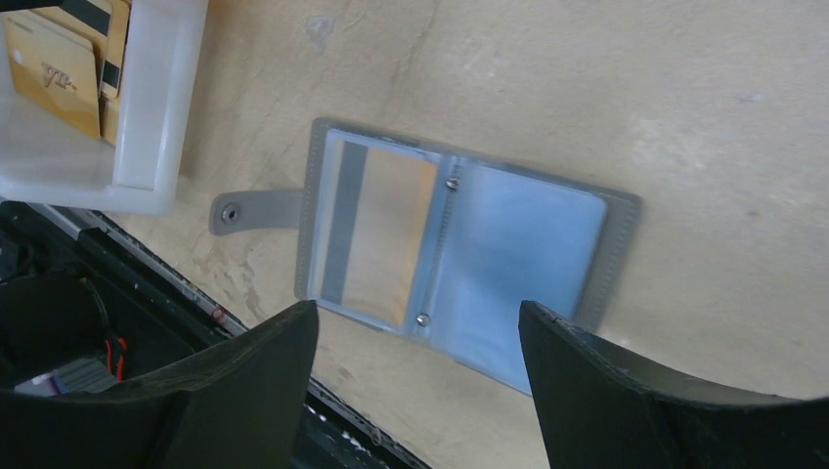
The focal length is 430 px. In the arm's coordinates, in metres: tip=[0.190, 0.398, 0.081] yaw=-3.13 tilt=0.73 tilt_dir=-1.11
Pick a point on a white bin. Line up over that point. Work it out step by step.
White bin: pixel (65, 168)
Going straight down, the gripper lands at: (461, 277)
Error right in the picture ≈ -0.203 m
Error up in the picture ≈ 0.051 m
Picture right, in the arm's axes = (cos(yaw), sin(yaw)) = (cos(-3.13), sin(-3.13)) = (-1.000, -0.012)
Picture up, in the arm's axes = (-sin(yaw), cos(yaw)) = (0.012, -1.000)
Move = error right * picture right + error up * picture up = -0.203 * (-1.000, -0.012) + 0.051 * (0.012, -1.000) = (0.204, -0.049) m
Target = tip + move = (0.190, 0.398) + (0.204, -0.049) = (0.394, 0.349) m
Distance to move = sqrt(0.204^2 + (-0.049)^2) = 0.210 m
Lined up already (within 0.02 m)? 0.210 >= 0.02, so no
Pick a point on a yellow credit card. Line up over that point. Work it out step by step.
Yellow credit card: pixel (50, 53)
Going straight down, the gripper lands at: (461, 277)
Error right in the picture ≈ -0.258 m
Error up in the picture ≈ 0.121 m
Picture right, in the arm's axes = (cos(yaw), sin(yaw)) = (cos(-3.13), sin(-3.13)) = (-1.000, -0.012)
Picture up, in the arm's axes = (-sin(yaw), cos(yaw)) = (0.012, -1.000)
Move = error right * picture right + error up * picture up = -0.258 * (-1.000, -0.012) + 0.121 * (0.012, -1.000) = (0.259, -0.118) m
Target = tip + move = (0.190, 0.398) + (0.259, -0.118) = (0.449, 0.280) m
Distance to move = sqrt(0.259^2 + (-0.118)^2) = 0.285 m
Lined up already (within 0.02 m)? 0.285 >= 0.02, so no
